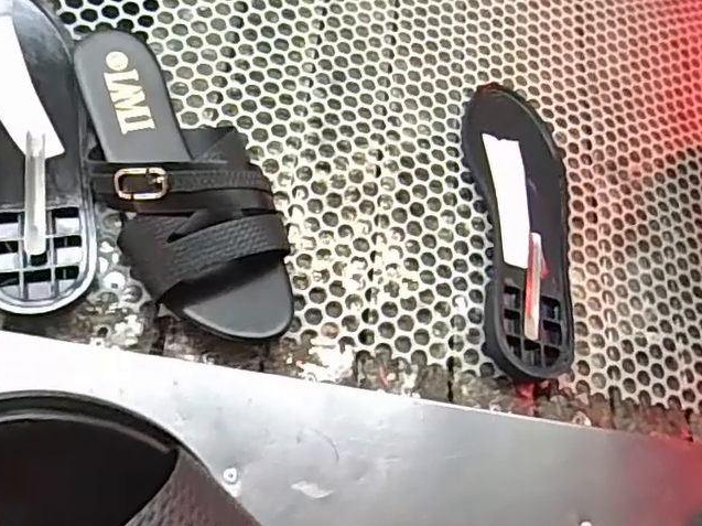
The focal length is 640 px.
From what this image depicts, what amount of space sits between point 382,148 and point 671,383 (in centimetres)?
28.6

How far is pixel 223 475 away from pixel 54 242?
171 millimetres

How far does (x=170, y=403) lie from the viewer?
37.3cm

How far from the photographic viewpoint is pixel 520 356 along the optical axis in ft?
1.483

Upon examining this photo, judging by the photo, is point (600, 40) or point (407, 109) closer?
point (407, 109)

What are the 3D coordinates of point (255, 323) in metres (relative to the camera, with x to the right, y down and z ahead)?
(-0.059, 0.037, 0.406)

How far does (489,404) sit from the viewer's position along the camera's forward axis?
0.455m

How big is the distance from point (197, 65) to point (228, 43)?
1.33 inches

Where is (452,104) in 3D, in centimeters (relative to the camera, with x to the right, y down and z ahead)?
(8.6, -13.5, 53.8)

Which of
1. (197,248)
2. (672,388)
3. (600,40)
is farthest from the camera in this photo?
(600,40)

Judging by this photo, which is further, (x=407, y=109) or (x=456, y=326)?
(x=407, y=109)

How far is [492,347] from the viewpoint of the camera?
45.5 cm

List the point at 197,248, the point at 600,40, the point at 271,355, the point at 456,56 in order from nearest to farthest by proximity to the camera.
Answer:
1. the point at 197,248
2. the point at 271,355
3. the point at 456,56
4. the point at 600,40

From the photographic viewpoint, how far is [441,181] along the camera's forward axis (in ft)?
1.644

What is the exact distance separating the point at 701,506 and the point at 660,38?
447 millimetres

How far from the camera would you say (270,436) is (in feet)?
1.253

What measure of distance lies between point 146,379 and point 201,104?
203mm

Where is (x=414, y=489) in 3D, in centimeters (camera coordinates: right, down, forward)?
(3.9, 13.4, 39.6)

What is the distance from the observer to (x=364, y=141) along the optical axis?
493mm

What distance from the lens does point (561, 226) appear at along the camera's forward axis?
1.688ft

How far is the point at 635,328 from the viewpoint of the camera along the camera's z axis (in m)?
0.506

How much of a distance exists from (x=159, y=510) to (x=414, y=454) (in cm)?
21.6

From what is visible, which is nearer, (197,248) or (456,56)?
(197,248)
